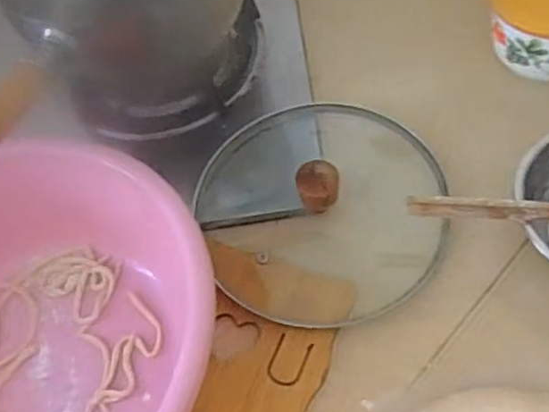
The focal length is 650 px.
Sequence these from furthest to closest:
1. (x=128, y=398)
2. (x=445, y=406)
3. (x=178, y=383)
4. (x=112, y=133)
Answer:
1. (x=112, y=133)
2. (x=128, y=398)
3. (x=445, y=406)
4. (x=178, y=383)

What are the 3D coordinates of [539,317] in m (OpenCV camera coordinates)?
(0.211, 0.089, 0.499)

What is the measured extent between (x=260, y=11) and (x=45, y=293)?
0.368m

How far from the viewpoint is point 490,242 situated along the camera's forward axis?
1.751 feet

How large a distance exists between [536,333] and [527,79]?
27.5 centimetres

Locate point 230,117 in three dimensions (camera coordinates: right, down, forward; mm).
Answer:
(-43, -88, 652)

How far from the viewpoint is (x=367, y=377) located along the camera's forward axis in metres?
0.497

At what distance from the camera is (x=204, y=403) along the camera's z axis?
504 millimetres

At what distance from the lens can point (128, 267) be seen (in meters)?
0.572

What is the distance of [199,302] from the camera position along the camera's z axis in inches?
16.71

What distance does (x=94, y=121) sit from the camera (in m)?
0.620

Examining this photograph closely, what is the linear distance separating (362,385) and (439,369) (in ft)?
0.202

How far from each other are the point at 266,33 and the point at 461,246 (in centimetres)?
32.4

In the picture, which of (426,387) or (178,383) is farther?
(426,387)

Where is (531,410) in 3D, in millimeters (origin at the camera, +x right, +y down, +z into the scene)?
(173, 138, 421)

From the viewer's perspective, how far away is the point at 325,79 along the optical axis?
672 millimetres

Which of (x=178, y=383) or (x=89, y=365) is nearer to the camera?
(x=178, y=383)

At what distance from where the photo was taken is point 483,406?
0.443m

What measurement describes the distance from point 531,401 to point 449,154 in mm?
262

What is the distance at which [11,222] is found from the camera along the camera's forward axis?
0.590m

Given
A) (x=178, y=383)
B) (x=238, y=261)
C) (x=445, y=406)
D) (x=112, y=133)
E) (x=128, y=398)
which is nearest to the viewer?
(x=178, y=383)

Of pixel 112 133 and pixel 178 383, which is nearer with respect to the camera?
pixel 178 383

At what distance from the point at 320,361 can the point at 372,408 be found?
55 millimetres
